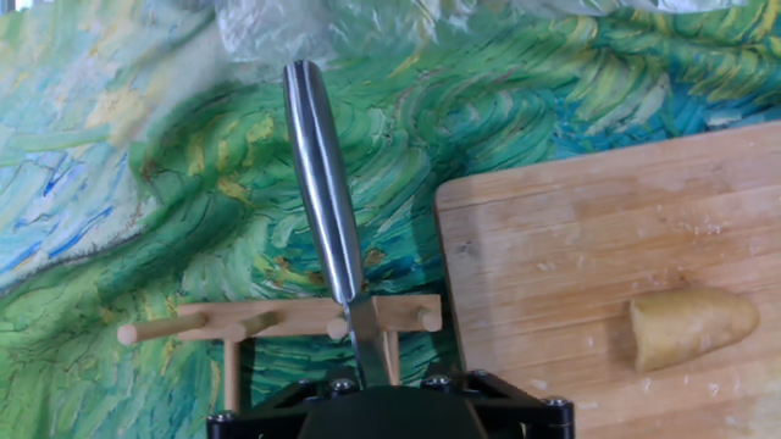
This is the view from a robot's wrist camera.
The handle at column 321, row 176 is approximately 0.8 inches in width.
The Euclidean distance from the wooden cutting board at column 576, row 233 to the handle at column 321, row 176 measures 6.5 inches.
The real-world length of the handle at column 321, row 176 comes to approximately 4.6 inches.
